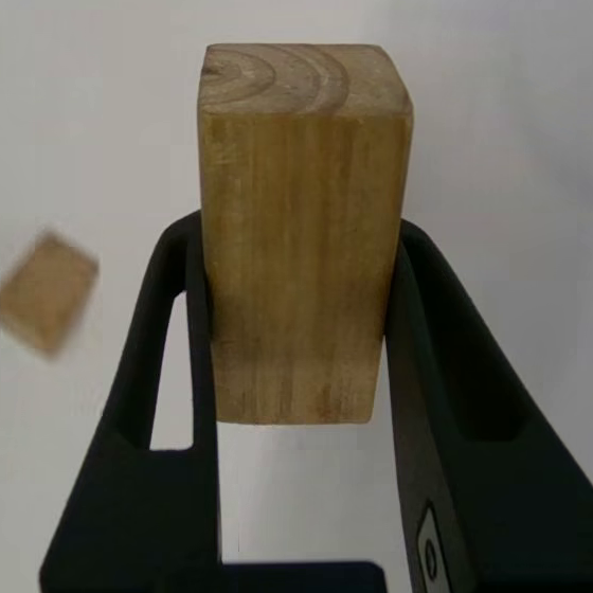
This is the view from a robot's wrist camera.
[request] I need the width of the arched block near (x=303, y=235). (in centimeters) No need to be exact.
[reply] Roughly 3 cm.
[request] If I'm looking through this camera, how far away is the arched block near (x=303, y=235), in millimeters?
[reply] Roughly 102 mm.
